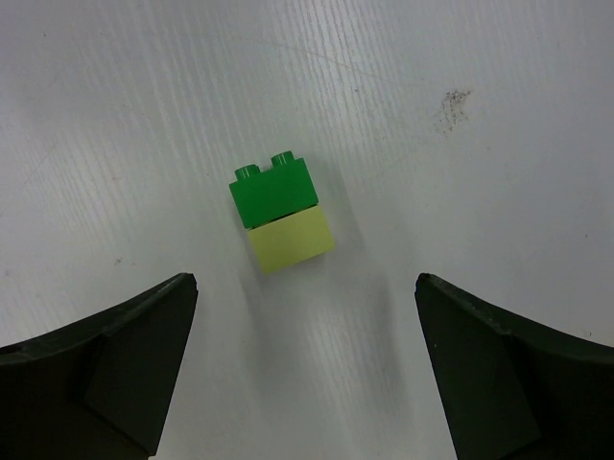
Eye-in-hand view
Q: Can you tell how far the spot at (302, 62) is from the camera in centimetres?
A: 17.2 centimetres
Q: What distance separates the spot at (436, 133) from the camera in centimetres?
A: 17.9 centimetres
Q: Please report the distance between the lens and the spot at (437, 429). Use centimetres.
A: 20.1 centimetres
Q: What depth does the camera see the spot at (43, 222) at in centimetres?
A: 17.7 centimetres
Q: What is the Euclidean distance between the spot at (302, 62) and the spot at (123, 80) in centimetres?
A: 8.2 centimetres
